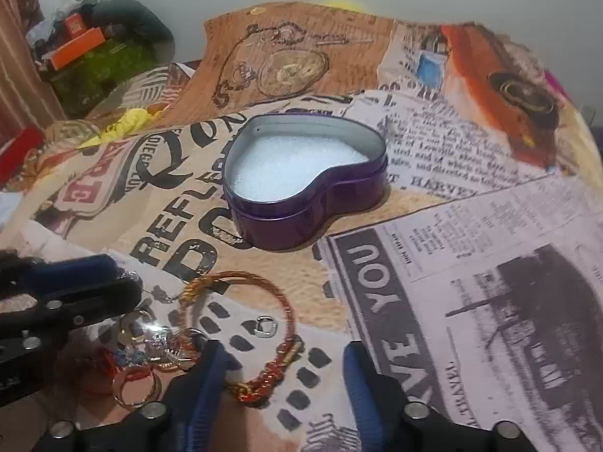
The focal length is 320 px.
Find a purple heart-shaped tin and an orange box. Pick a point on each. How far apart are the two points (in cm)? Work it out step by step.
Purple heart-shaped tin: at (286, 222), depth ≈ 16.3 cm
Orange box: at (91, 38), depth ≈ 98.0 cm
Difference in the image plane ≈ 136.2 cm
Depth difference = 98.0 - 16.3 = 81.7 cm
Straight-line distance = √(difference in the image plane² + depth difference²) = √(136.2² + 81.7²) = 158.8 cm
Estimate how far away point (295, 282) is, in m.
0.161
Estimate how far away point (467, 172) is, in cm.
19.0
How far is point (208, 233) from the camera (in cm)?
18.6
